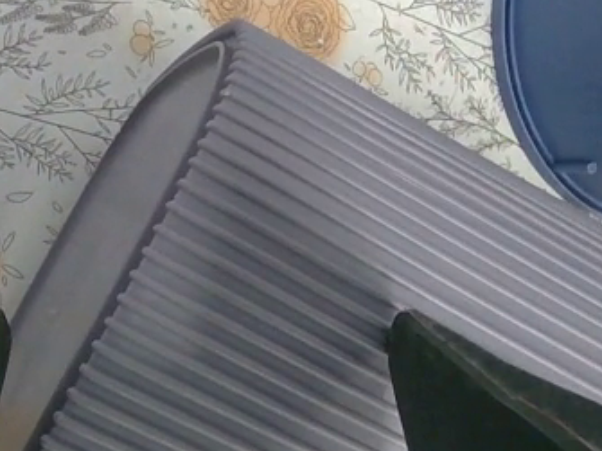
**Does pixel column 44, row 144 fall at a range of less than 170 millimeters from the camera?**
no

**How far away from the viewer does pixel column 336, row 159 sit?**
171 millimeters

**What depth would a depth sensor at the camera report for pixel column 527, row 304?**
182 millimeters

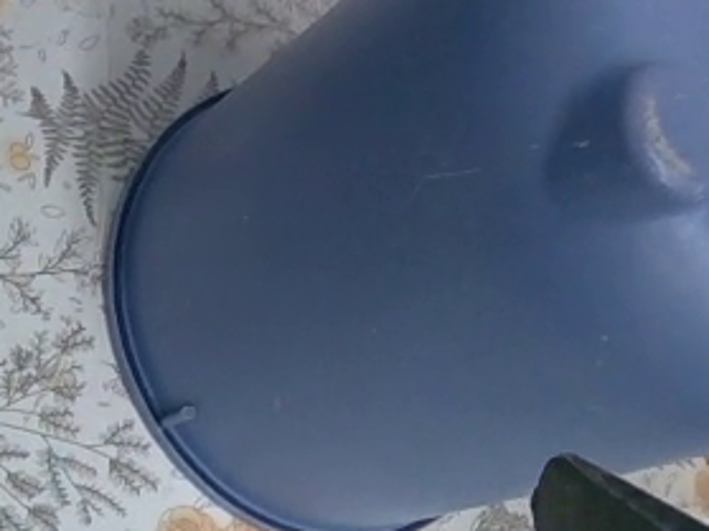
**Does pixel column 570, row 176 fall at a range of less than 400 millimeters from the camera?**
yes

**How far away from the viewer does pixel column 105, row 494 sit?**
422 millimeters

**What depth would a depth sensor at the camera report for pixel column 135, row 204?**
454 millimeters

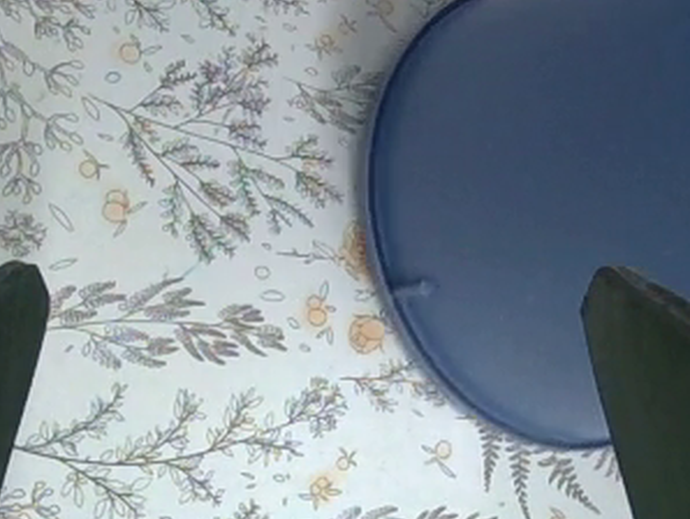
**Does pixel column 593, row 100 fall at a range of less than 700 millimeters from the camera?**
yes

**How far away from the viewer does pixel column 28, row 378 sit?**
146 millimeters

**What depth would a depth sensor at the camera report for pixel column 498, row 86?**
342 millimeters

